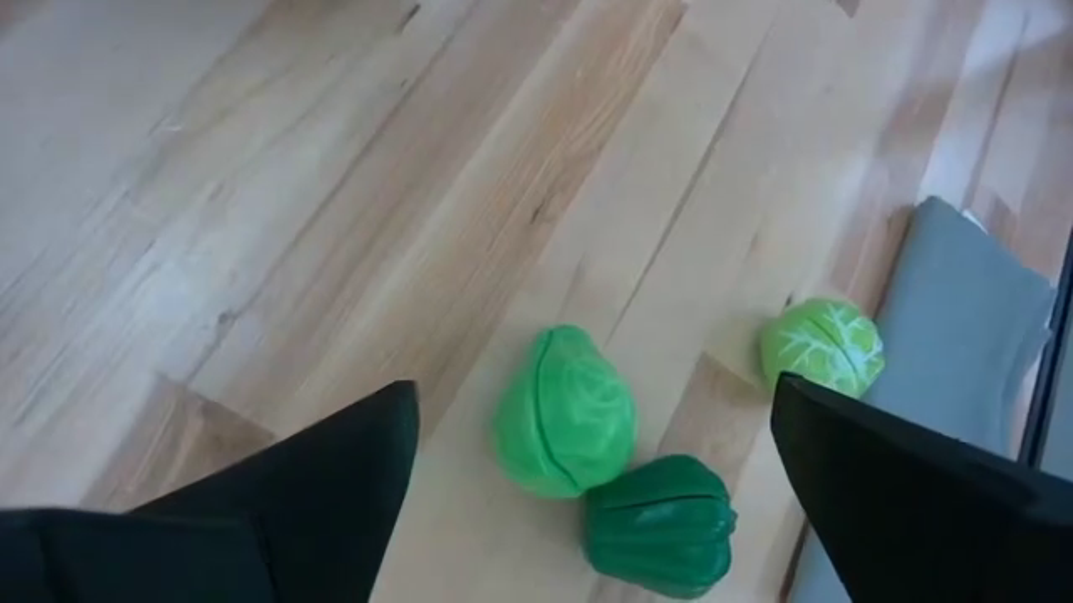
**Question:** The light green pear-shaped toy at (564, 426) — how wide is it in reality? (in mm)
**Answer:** ~46 mm

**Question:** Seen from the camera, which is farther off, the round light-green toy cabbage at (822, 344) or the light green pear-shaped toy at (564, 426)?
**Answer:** the round light-green toy cabbage

